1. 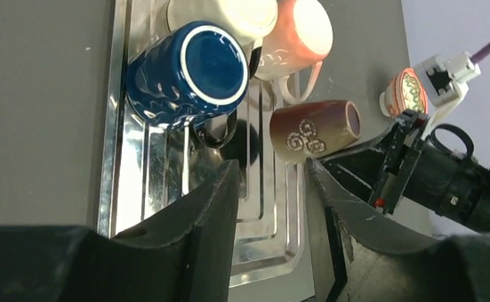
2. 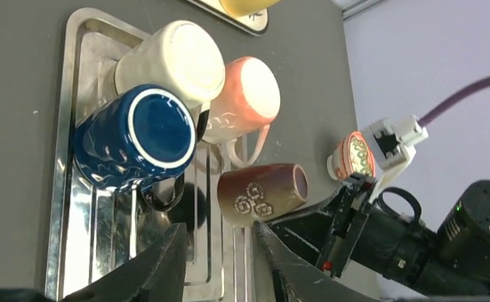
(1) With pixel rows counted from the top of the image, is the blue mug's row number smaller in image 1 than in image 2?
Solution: yes
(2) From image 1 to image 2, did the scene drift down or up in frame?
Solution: down
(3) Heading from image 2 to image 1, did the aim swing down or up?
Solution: down
